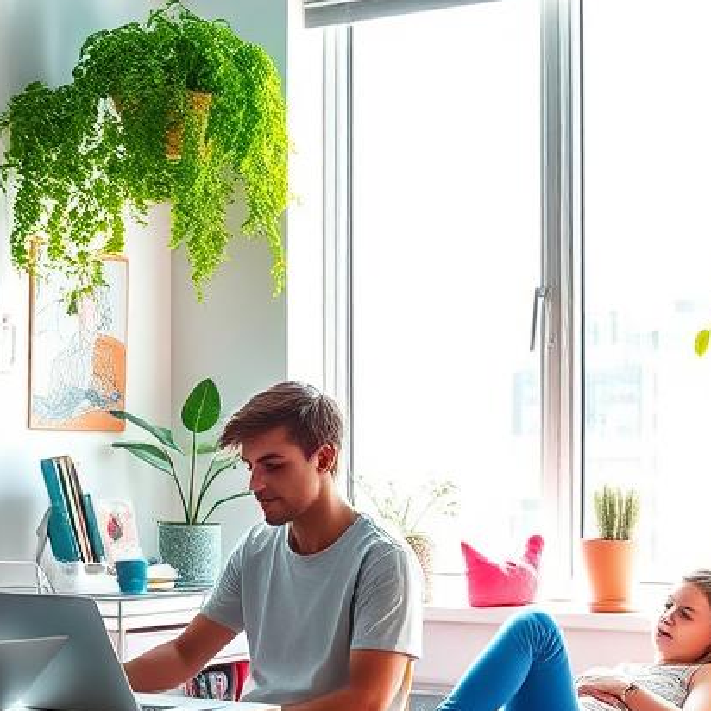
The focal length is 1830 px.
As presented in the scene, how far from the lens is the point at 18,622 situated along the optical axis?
8.56 feet

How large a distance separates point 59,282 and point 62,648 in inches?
76.5

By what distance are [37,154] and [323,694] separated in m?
1.53

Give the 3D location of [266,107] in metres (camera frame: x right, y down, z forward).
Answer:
(-0.21, -0.58, 4.35)

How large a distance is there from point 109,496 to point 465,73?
55.3 inches

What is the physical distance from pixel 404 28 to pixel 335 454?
1.82 metres

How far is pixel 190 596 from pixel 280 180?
1.05m

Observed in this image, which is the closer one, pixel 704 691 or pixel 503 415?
pixel 704 691

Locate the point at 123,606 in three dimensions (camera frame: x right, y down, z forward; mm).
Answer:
(-485, 524, 3787)

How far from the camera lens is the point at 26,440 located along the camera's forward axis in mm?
4226

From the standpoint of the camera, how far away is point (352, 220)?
4.88m

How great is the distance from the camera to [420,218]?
4.81m

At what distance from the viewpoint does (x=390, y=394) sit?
4800mm

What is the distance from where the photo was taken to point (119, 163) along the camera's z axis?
4.15 m

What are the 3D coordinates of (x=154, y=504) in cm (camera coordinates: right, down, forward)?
(-52, 38, 470)

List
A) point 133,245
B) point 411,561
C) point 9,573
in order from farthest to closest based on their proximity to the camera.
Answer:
point 133,245 > point 9,573 > point 411,561

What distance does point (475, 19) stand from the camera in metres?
4.76

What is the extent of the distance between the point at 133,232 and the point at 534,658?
1719 millimetres

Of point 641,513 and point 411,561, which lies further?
point 641,513

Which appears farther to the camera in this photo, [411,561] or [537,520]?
[537,520]

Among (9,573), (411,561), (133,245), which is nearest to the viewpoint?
(411,561)

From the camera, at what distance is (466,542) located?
445 centimetres

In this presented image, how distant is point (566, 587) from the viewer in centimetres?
448
